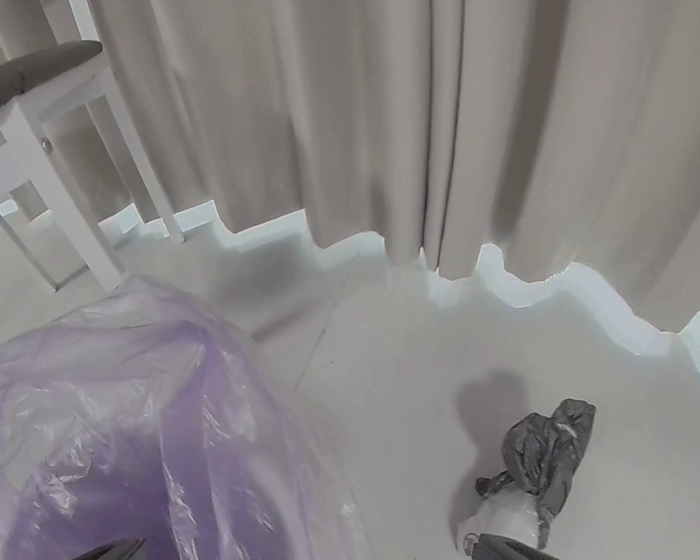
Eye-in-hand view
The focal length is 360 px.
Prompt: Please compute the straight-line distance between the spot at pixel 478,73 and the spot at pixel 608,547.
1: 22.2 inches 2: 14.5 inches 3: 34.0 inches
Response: 1

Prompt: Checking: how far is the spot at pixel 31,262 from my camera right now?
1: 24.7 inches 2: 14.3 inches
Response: 1

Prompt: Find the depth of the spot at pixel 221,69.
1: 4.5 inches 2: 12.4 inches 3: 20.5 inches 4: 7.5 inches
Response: 3

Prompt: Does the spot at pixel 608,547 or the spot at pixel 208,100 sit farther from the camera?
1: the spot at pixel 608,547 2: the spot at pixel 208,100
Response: 2

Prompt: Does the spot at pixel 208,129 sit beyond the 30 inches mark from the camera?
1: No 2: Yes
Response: 1

